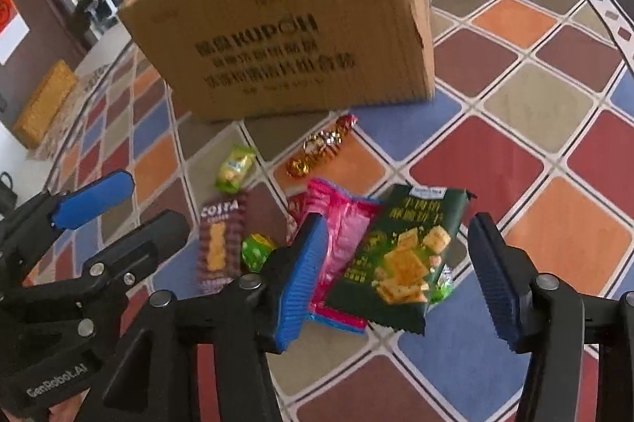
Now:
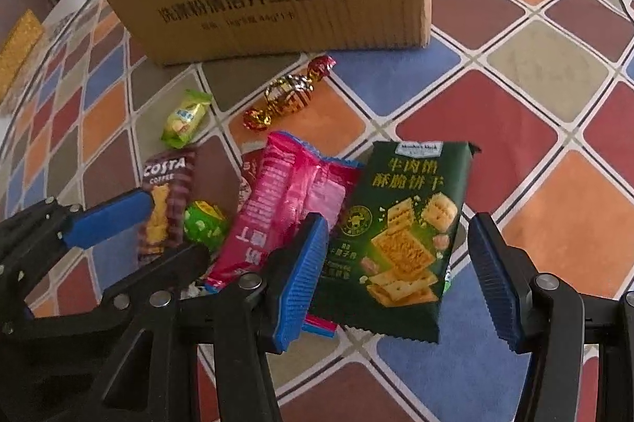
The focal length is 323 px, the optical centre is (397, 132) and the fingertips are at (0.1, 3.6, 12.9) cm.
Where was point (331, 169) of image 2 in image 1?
[359, 205]
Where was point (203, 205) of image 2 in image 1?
[258, 237]
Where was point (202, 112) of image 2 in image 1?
[249, 162]
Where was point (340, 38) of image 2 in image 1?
[360, 97]
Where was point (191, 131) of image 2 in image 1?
[241, 179]
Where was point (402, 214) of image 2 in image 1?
[409, 238]
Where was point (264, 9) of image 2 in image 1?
[296, 77]
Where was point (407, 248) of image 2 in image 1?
[409, 263]
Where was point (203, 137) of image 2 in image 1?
[252, 183]
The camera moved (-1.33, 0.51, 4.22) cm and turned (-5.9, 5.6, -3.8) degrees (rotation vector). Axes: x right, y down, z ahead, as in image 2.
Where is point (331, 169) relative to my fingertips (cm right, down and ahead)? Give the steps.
In image 1: (359, 205)
Lens distortion: small
With the camera's turn undone = (359, 205) rotated by (5.9, -5.6, 3.8) degrees = (324, 168)
Disparity in x = 324 − 331 = -7 px, too small to triangulate
Estimated depth ≈ 14.3 cm
Right of the camera = (x − centre x) × depth ÷ focal length = (331 − 397) × 14.3 ÷ 323 = -2.9 cm
Down from the camera = (y − centre y) × depth ÷ focal length = (169 − 132) × 14.3 ÷ 323 = 1.6 cm
From the fingertips = (right, down, depth) − fingertips = (-2.9, 1.6, 14.3) − (0.1, 3.6, 12.9) = (-3.0, -2.0, 1.4) cm
Between the fingers? no
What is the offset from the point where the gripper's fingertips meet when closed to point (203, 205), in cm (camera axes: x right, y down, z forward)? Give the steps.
In image 1: (258, 237)
Lens distortion: too large to triangulate
Estimated depth ≈ 13.4 cm
Right of the camera ≈ -9.4 cm
Down from the camera ≈ 3.5 cm
From the fingertips = (right, down, depth) − fingertips = (-9.4, 3.5, 13.4) − (0.1, 3.6, 12.9) = (-9.5, -0.1, 0.5) cm
Between the fingers? no
